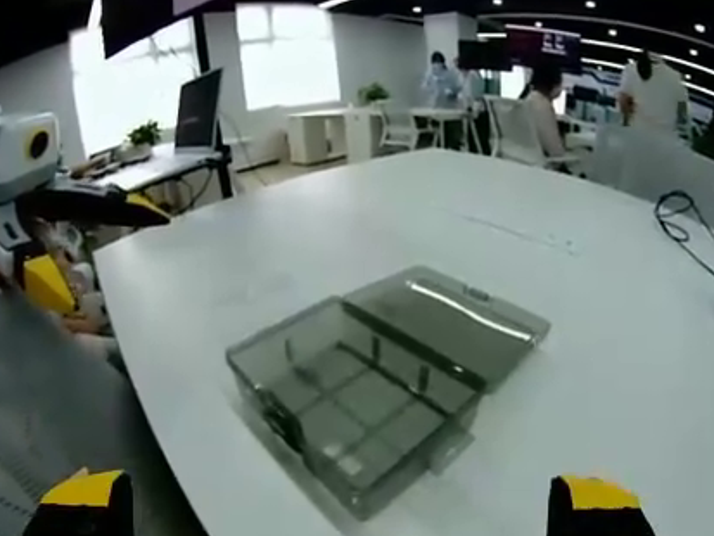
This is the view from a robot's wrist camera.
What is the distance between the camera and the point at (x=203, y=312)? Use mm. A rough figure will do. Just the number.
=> 403
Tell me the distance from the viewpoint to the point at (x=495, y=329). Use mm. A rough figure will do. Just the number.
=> 300
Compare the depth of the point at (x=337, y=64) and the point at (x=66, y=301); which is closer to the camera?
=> point at (x=66, y=301)
